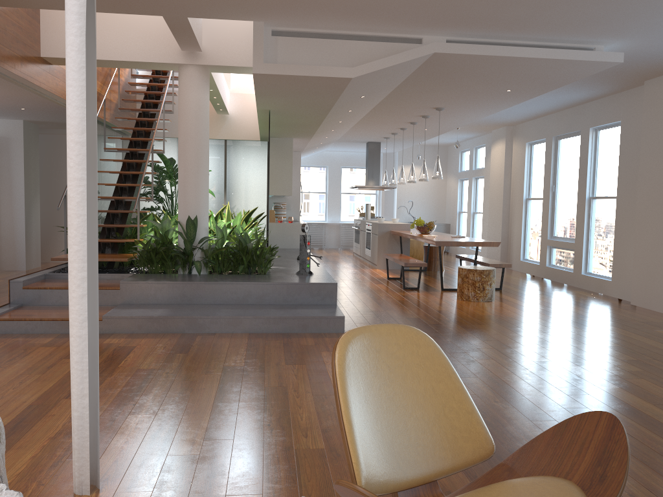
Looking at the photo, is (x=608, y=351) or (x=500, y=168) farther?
(x=500, y=168)

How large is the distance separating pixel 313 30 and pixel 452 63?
1.38 meters

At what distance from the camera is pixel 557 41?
5347 millimetres

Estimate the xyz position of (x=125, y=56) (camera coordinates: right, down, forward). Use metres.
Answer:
(-2.12, -1.98, 5.91)

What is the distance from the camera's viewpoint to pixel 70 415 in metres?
3.05

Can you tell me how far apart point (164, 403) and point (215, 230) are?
3287mm

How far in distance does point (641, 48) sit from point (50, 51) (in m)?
5.84

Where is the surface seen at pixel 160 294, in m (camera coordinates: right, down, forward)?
(-1.65, 0.45, 5.53)

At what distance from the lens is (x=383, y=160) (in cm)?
1508

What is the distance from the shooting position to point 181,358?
420 cm

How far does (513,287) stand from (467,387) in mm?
5120

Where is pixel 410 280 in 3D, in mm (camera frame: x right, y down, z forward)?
(1220, 497, 8903)

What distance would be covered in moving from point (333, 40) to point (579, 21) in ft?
6.82

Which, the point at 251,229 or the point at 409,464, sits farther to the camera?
the point at 251,229

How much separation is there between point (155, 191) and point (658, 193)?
7163mm

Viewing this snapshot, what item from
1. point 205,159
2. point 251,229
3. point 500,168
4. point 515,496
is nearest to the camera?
point 515,496

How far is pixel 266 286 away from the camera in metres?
5.64

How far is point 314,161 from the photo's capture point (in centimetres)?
1497

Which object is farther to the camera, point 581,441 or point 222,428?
point 222,428

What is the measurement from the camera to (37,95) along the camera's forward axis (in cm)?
634

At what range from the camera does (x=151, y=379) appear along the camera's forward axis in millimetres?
3686

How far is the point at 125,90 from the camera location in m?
8.90

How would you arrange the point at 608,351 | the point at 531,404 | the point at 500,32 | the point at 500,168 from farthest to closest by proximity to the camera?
the point at 500,168, the point at 500,32, the point at 608,351, the point at 531,404
